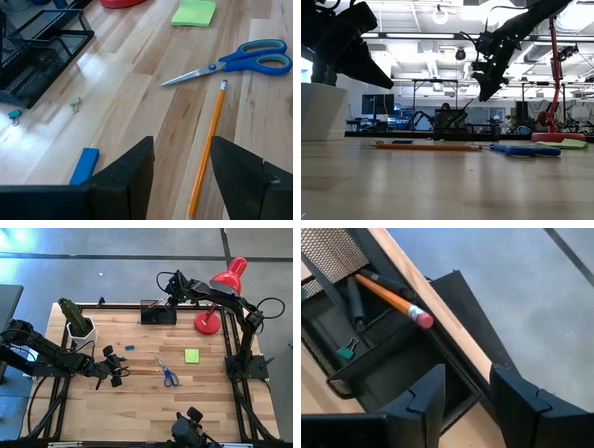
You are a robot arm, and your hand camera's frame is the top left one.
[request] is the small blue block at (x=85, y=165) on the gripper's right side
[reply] Nope
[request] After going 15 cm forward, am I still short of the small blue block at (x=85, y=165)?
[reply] Nope
